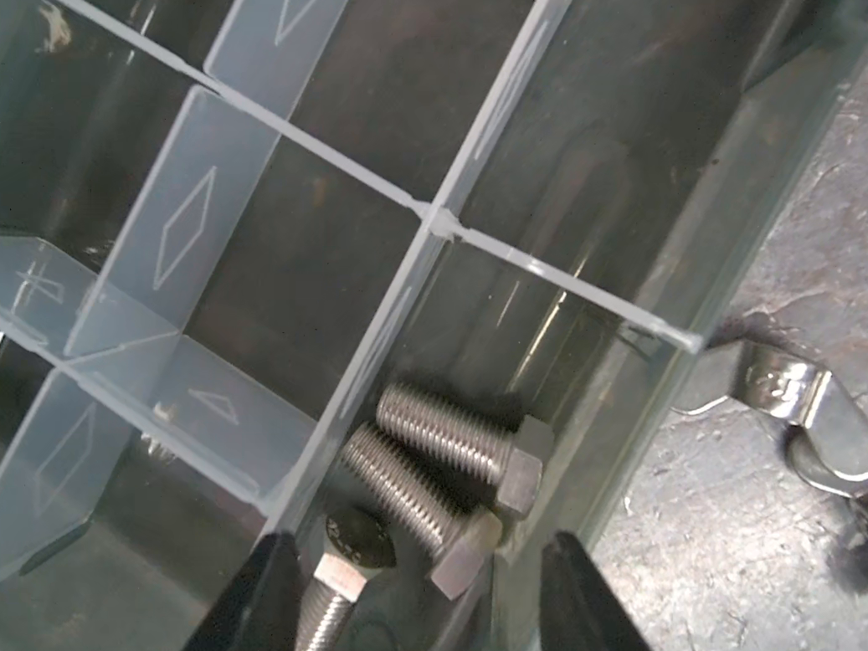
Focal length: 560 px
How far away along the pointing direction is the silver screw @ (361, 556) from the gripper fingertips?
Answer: ~45 mm
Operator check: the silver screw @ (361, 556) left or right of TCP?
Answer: left
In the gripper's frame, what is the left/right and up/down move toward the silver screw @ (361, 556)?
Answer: 14 mm left, then 57 mm down
